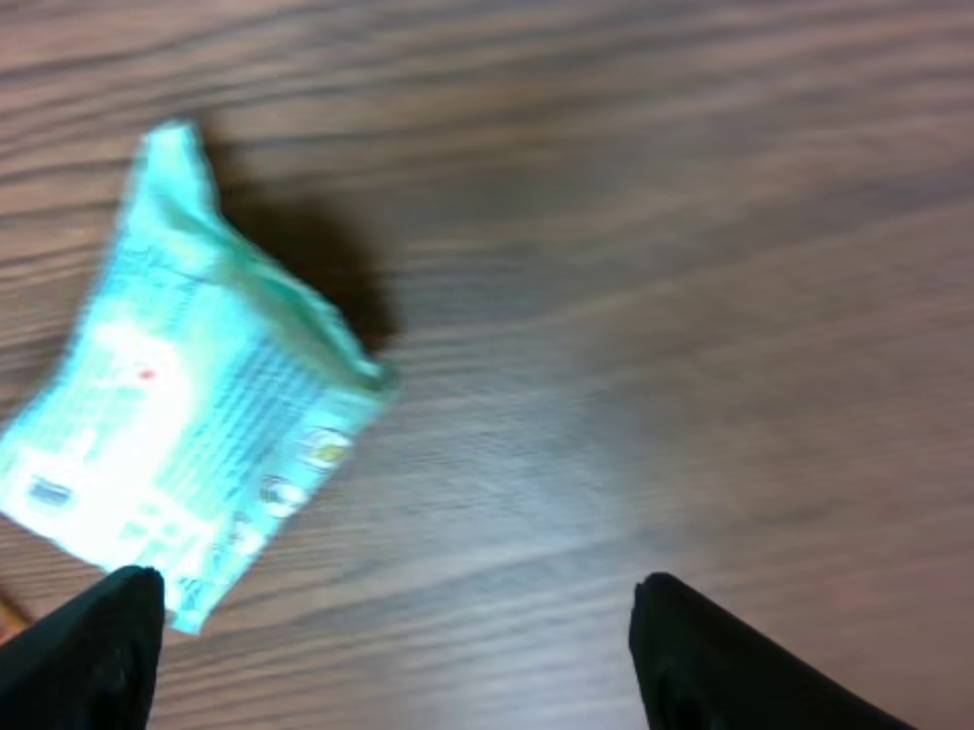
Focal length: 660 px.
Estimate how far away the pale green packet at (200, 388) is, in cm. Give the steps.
Actual size ~ 6.9 cm
Edge pixels: (81, 316), (333, 468)
Size in pixels = sqrt((333 - 81)**2 + (468 - 316)**2) = 294 px
Depth = focal length * actual size / size in pixels = 660 * 6.9 / 294 = 15.5 cm
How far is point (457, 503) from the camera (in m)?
0.19
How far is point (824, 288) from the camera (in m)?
0.16
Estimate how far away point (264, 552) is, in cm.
20.2
